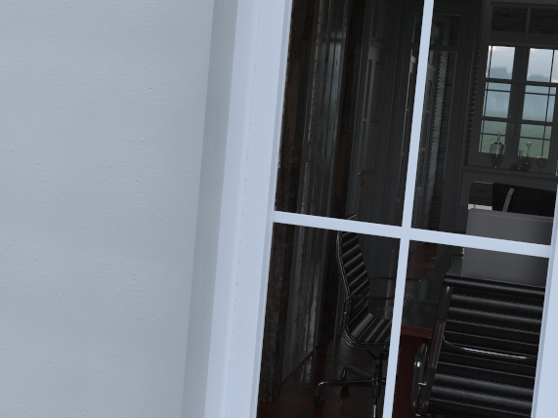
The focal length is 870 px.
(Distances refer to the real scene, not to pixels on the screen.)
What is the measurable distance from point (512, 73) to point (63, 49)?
5.91 m

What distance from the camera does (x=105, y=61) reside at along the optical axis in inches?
76.2

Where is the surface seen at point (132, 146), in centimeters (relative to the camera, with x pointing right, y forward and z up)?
(-33, 194, 14)

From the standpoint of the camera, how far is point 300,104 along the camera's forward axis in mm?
4555

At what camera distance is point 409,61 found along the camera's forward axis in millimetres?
7161

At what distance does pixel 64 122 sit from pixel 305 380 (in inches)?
135

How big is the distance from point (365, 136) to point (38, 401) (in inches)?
188

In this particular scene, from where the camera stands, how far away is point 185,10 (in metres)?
1.87

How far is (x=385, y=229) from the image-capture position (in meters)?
1.69

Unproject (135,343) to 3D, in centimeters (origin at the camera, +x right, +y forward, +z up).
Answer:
(-33, 198, -31)

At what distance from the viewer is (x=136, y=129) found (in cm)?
193

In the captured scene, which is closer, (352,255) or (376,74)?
(352,255)

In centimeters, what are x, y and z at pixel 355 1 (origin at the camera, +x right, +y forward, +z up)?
(50, 564, 137)

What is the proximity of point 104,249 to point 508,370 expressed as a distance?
6.52 ft

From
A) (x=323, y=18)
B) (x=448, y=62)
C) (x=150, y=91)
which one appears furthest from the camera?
(x=448, y=62)

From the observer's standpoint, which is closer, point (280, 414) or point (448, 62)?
point (280, 414)

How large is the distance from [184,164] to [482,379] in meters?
2.00

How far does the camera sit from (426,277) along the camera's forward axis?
15.5ft

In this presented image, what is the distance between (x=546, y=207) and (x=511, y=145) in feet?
6.86

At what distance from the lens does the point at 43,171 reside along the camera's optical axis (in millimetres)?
2009

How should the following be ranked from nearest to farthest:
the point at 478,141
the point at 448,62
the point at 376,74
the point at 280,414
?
the point at 280,414 < the point at 376,74 < the point at 478,141 < the point at 448,62

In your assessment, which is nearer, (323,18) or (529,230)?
(529,230)

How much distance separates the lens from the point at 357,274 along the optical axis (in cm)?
472
